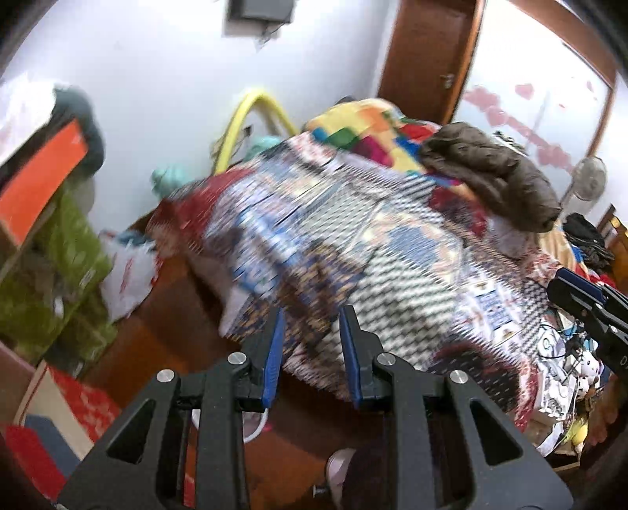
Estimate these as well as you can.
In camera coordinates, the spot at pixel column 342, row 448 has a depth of 0.548 m.
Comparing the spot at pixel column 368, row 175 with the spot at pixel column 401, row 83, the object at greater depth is the spot at pixel column 401, row 83.
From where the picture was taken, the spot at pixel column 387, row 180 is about 0.717 m away.
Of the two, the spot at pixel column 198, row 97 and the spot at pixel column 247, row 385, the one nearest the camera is the spot at pixel column 247, row 385.
